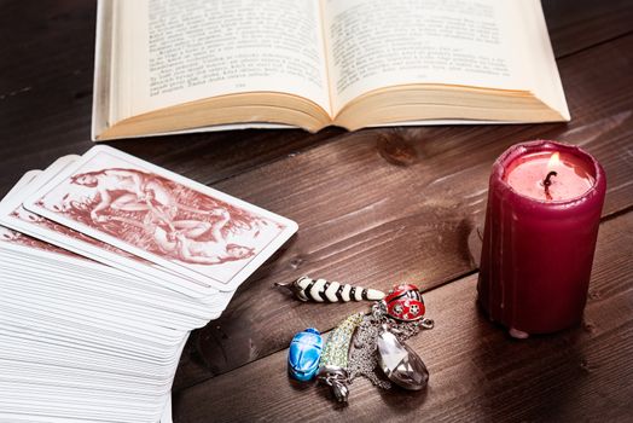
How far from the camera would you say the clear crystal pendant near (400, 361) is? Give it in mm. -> 630
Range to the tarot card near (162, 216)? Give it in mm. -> 702
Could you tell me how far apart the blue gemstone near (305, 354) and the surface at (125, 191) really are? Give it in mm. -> 137
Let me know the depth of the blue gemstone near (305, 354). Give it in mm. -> 641
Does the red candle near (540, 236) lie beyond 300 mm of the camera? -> yes
